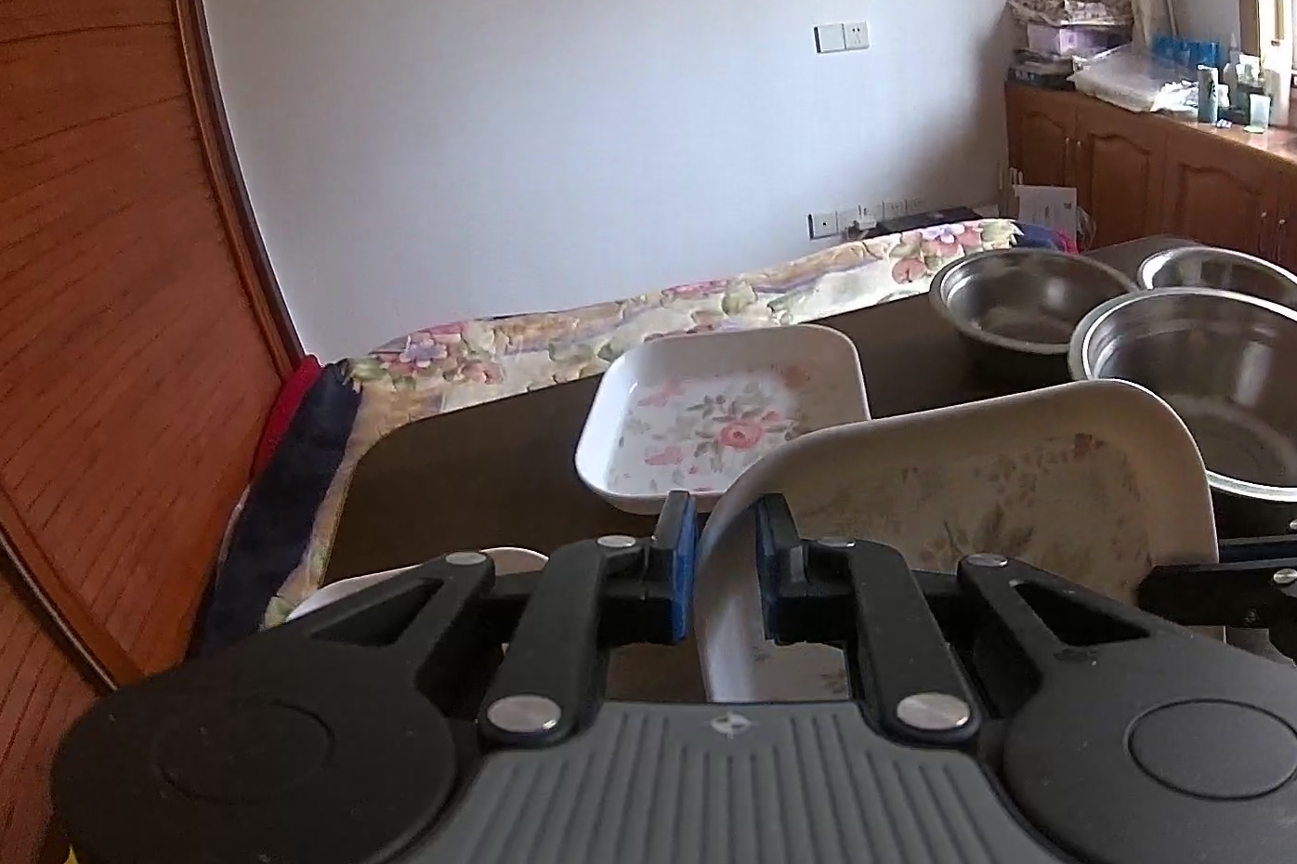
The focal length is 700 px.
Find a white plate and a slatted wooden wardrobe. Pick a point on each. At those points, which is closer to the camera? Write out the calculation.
White plate: at (682, 412), depth ≈ 38.5 cm
Slatted wooden wardrobe: at (140, 346), depth ≈ 61.3 cm
Compare the depths: 38.5 < 61.3
Closer: white plate
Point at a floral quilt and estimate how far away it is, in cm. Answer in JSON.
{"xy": [450, 366], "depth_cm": 116.7}
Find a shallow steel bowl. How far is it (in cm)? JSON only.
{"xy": [1183, 266], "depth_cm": 39.8}
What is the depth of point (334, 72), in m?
1.591
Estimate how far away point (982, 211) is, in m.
2.135
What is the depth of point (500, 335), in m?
1.281
